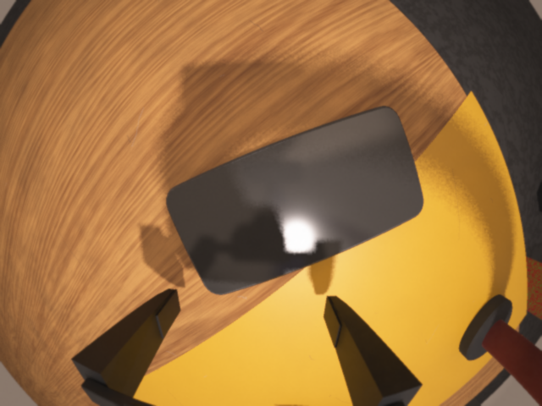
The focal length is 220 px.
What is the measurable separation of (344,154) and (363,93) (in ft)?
0.15

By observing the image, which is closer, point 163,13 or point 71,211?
point 163,13

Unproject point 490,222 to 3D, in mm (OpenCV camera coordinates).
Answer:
(208, 19, 134)

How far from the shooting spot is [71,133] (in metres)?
0.13

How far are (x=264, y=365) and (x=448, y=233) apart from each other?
18.7 centimetres

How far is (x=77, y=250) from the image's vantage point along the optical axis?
140 millimetres

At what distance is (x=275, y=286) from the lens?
0.461ft

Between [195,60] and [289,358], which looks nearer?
[195,60]

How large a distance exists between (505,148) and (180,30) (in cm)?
153.2

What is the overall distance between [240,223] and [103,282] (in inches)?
5.49

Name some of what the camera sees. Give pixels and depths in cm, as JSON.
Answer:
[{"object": "phone", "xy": [297, 200], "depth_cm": 12.4}]

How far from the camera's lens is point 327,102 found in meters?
0.12

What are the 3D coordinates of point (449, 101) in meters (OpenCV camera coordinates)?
(0.141, -0.080, 0.121)

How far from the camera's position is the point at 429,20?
632mm

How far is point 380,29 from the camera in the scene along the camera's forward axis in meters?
0.11

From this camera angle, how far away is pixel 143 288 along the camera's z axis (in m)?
0.14

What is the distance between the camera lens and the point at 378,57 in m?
0.12

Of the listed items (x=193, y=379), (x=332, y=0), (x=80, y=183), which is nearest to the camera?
(x=332, y=0)
